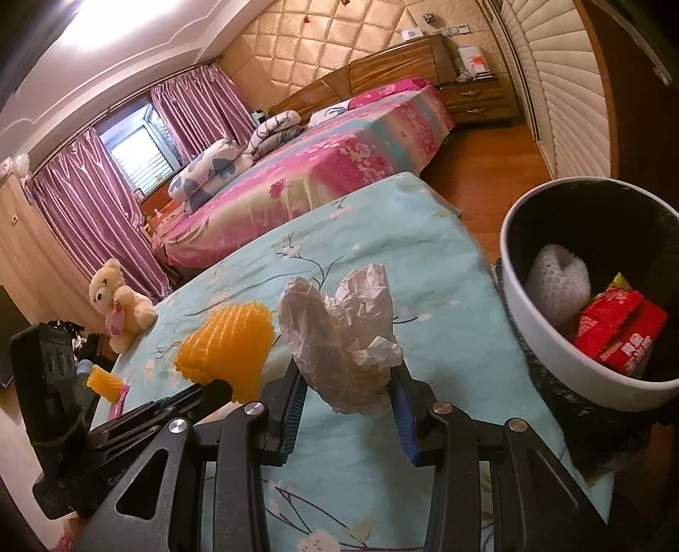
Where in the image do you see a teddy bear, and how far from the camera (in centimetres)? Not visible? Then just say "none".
117,304, 45.4 centimeters
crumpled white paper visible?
Yes.
